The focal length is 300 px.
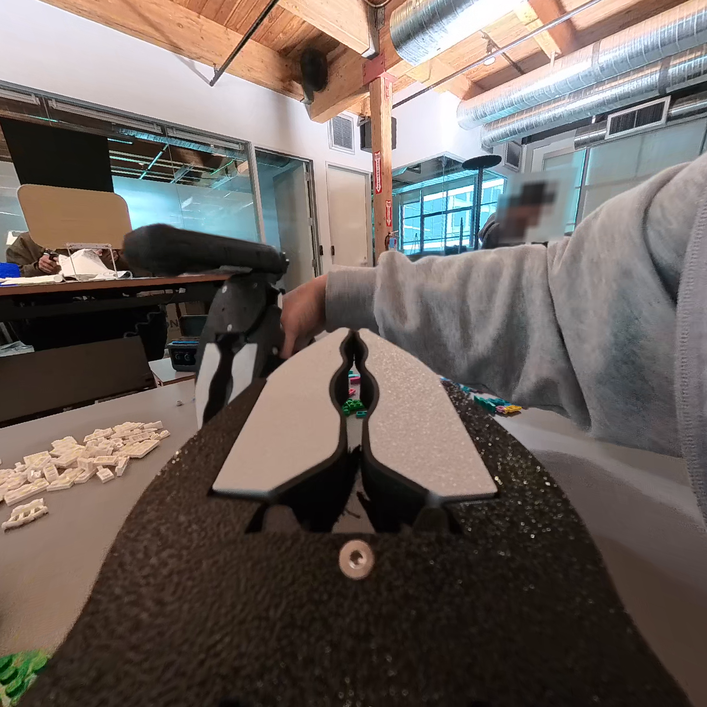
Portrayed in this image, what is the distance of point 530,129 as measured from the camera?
14.413 ft

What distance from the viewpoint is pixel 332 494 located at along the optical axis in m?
0.07

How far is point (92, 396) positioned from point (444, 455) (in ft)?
1.97

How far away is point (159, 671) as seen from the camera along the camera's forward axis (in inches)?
1.52

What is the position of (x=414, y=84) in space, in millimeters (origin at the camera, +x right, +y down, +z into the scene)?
(862, -3783, 4172)

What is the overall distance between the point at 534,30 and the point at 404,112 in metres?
1.88

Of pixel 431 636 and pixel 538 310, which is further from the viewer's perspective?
pixel 538 310

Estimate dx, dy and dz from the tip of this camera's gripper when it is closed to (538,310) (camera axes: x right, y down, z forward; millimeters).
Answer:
(146, -24, 91)

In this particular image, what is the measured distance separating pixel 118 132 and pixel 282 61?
7.158 feet

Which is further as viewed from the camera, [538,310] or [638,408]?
[538,310]

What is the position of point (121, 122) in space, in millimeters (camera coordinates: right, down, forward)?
(-2307, -2303, 2952)

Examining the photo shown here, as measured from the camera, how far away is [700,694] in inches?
4.51

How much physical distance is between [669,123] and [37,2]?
7.29 metres

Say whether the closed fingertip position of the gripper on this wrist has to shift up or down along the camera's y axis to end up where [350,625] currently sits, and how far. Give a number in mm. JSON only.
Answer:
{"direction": "down", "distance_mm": 48}

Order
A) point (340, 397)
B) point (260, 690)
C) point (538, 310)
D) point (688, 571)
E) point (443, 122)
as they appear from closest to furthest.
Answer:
point (260, 690), point (340, 397), point (688, 571), point (538, 310), point (443, 122)

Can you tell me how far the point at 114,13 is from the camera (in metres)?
2.67

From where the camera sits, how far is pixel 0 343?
2390mm

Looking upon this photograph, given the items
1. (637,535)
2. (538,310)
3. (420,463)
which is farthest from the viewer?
(538,310)

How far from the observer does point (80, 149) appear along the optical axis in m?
1.14

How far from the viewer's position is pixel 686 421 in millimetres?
140

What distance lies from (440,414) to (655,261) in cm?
18.1

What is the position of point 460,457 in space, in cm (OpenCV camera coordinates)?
(2.6, 2.5, 7.1)

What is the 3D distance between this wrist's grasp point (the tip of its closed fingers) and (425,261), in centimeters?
17.6

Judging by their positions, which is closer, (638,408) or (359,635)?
(359,635)

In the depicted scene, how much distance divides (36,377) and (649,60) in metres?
5.46

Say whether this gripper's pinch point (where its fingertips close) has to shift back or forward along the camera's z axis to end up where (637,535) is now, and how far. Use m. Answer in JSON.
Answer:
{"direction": "forward", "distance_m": 0.037}

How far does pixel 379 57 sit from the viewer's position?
3.23m
